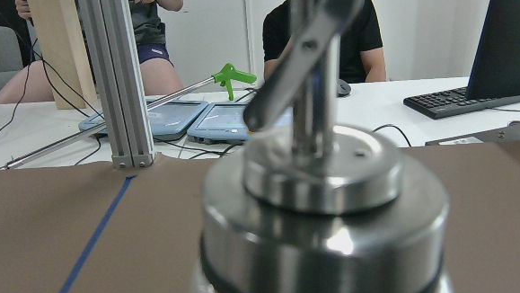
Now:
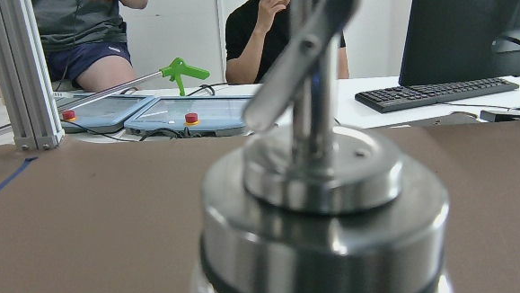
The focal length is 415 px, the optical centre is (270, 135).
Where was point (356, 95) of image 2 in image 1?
[405, 100]
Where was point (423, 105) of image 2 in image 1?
[472, 111]
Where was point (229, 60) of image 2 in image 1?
[267, 61]
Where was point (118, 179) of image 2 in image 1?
hidden
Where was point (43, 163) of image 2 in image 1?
[141, 180]
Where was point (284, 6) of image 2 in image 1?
hidden
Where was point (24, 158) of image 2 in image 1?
[125, 176]
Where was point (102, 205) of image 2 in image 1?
hidden
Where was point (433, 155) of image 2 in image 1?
[516, 174]
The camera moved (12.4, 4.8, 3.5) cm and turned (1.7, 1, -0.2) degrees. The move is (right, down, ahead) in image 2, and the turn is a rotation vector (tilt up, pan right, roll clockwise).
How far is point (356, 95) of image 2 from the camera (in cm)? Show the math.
Match in image 1: (405, 100)
Lens distortion: small
Corrected for the turn = (405, 100) rotated by (-1.7, -1, 0.2) degrees = (397, 113)
Shift in x = 397 - 356 = 41 px
Pixels from centre = 397 - 270 = 127 px
Depth = (focal length * move right - pixels from centre * move ahead) / shift = (415 * 12.4 - 127 * 3.5) / 41 = (5146 - 444.5) / 41 = 4701.5 / 41 = 114.7 cm
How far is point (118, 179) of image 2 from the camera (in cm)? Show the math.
Match in image 1: hidden, so can't triangulate
Estimated depth ≈ 55.9 cm
